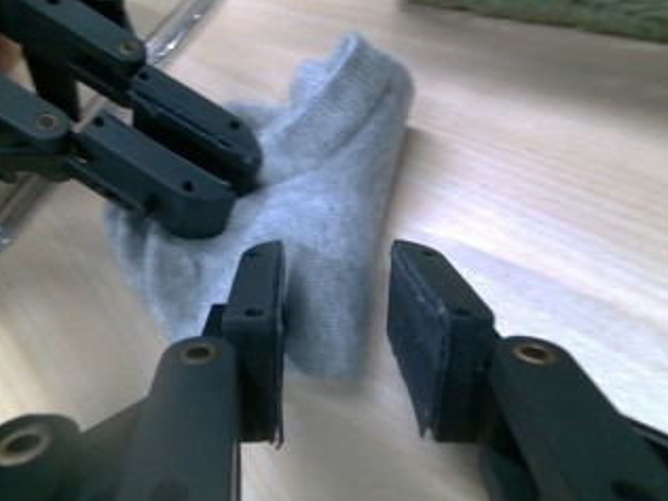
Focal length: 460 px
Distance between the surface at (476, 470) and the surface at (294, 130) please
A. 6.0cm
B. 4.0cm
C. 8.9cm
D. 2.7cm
C
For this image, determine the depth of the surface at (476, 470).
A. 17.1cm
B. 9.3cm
B
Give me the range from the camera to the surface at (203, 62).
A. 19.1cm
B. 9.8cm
A
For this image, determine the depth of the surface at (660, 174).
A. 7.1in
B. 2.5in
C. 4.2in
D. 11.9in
C
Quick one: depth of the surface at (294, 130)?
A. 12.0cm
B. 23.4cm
A
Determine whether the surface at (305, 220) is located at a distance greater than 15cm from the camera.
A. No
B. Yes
A
